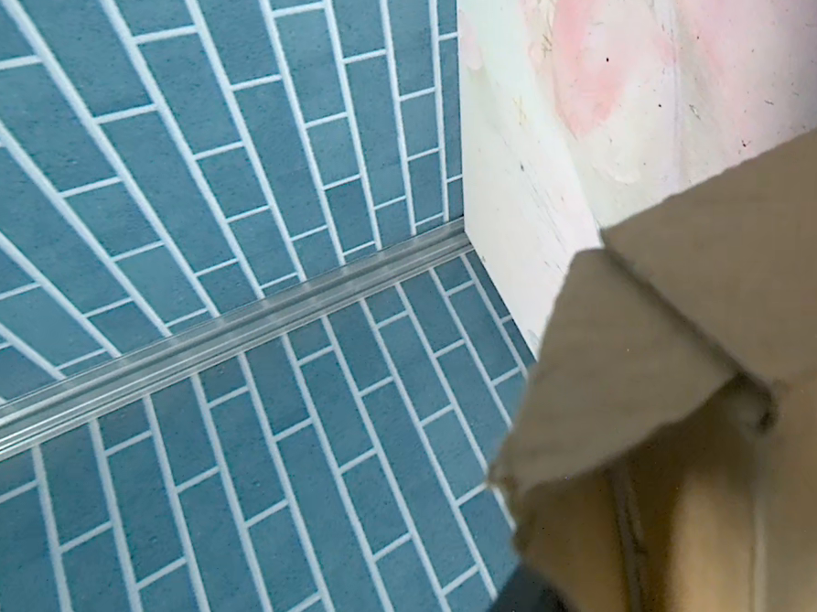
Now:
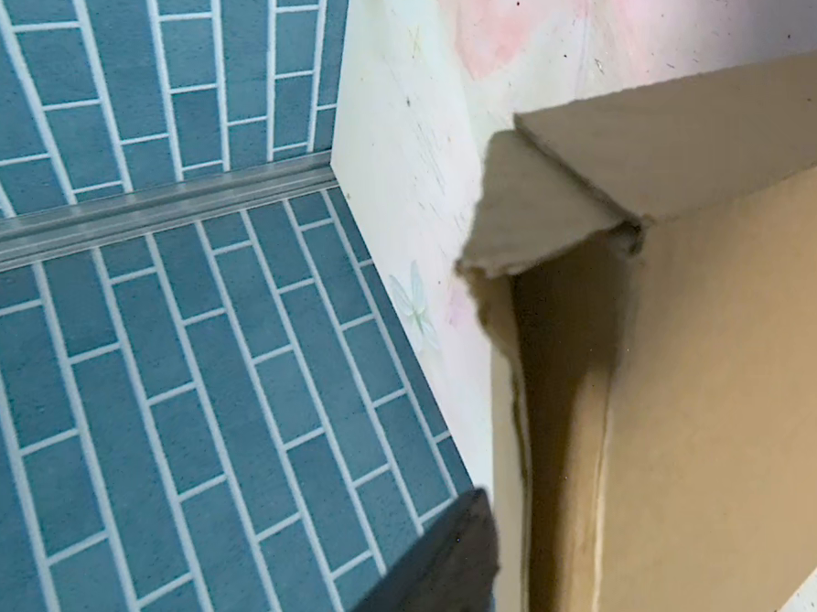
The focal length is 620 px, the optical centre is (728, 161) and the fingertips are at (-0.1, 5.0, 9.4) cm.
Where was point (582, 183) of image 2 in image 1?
[684, 323]
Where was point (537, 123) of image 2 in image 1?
[625, 239]
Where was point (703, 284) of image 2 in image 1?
out of view
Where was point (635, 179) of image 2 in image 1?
[753, 316]
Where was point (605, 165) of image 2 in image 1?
[712, 295]
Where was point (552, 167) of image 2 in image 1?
[645, 302]
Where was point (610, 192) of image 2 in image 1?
[722, 339]
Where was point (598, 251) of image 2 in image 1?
[715, 426]
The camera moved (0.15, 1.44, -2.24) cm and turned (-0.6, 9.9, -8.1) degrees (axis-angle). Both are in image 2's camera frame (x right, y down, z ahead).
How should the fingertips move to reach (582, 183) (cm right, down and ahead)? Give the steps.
In image 1: (684, 323)
Lens distortion: small
Corrected for the turn = (684, 323) rotated by (0.6, -9.9, 8.1) degrees = (552, 305)
Shift in y = 305 - 183 = 122 px
Pixels from centre = 305 - 161 = 144 px
Depth = (focal length * move down - pixels from centre * move ahead) / shift = (620 * 1.44 - 144 * (-2.24)) / 122 = (892.8 - (-322.56)) / 122 = 1215.36 / 122 = 10.0 cm
Right of the camera = (x - centre x) * depth / focal length = (582 - 728) * 10.0 / 620 = -2.4 cm
Down from the camera = (y - centre y) * depth / focal length = (183 - 161) * 10.0 / 620 = 0.4 cm
From the fingertips = (right, down, depth) - fingertips = (-2.4, 0.4, 10.0) - (-0.1, 5.0, 9.4) = (-2.3, -4.6, 0.6) cm
Between the fingers? no
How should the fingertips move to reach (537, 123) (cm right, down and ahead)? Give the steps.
In image 1: (625, 239)
Lens distortion: small
Corrected for the turn = (625, 239) rotated by (0.6, -9.9, 8.1) degrees = (501, 212)
Shift in y = 212 - 123 = 89 px
Pixels from centre = 212 - 161 = 51 px
Depth = (focal length * move down - pixels from centre * move ahead) / shift = (620 * 1.44 - 51 * (-2.24)) / 89 = (892.8 - (-114.24)) / 89 = 1007.04 / 89 = 11.3 cm
Right of the camera = (x - centre x) * depth / focal length = (537 - 728) * 11.3 / 620 = -3.5 cm
Down from the camera = (y - centre y) * depth / focal length = (123 - 161) * 11.3 / 620 = -0.7 cm
From the fingertips = (right, down, depth) - fingertips = (-3.5, -0.7, 11.3) - (-0.1, 5.0, 9.4) = (-3.4, -5.7, 1.9) cm
Between the fingers? no
